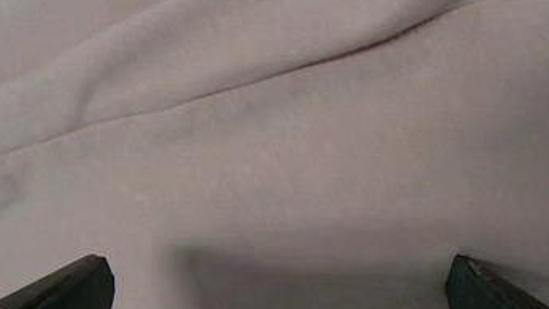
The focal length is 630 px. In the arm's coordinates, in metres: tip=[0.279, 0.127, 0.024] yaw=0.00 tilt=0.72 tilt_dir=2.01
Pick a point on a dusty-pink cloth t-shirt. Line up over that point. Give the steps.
Dusty-pink cloth t-shirt: at (276, 58)
Spot straight below the gripper: (302, 255)
Offset right in the image ~ -0.006 m
Offset up in the image ~ 0.050 m
Image right, in the arm's axes = (cos(yaw), sin(yaw)) = (cos(0.00), sin(0.00)) = (1.000, 0.000)
Image up, in the arm's axes = (-sin(yaw), cos(yaw)) = (0.000, 1.000)
Move = offset right * image right + offset up * image up = -0.006 * (1.000, 0.000) + 0.050 * (0.000, 1.000) = (-0.006, 0.050) m
Target = tip + move = (0.279, 0.127) + (-0.006, 0.050) = (0.273, 0.177) m
Distance to move = sqrt((-0.006)**2 + 0.050**2) = 0.050 m
Lined up to begin with (within 0.02 m)? 0.050 >= 0.02, so no
